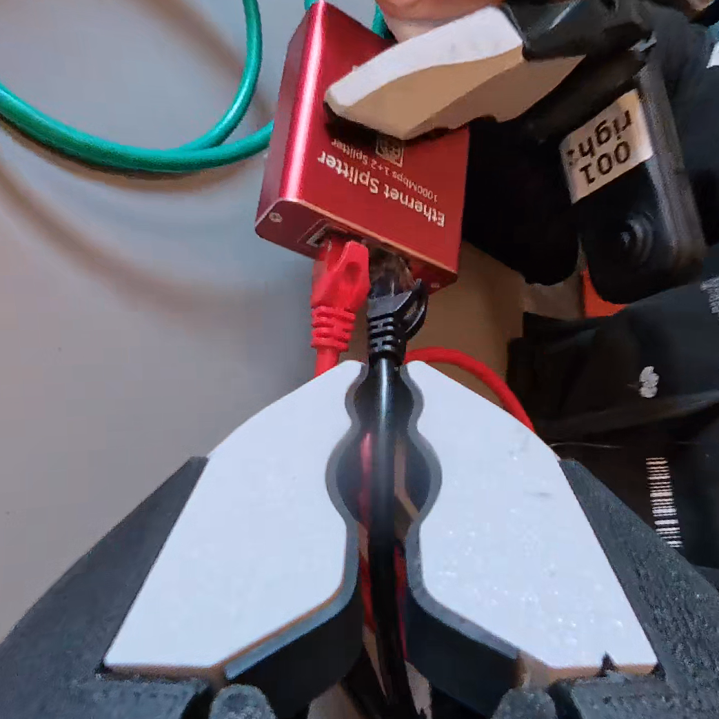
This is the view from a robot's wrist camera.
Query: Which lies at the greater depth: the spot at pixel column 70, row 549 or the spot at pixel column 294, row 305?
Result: spot at pixel column 294, row 305
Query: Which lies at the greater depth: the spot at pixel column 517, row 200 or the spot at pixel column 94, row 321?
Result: spot at pixel column 517, row 200
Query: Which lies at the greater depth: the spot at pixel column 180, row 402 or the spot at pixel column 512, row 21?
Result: spot at pixel column 180, row 402
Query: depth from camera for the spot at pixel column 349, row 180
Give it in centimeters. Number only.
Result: 14.9
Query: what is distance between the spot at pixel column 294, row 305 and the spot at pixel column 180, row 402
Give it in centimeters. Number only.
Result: 6.8
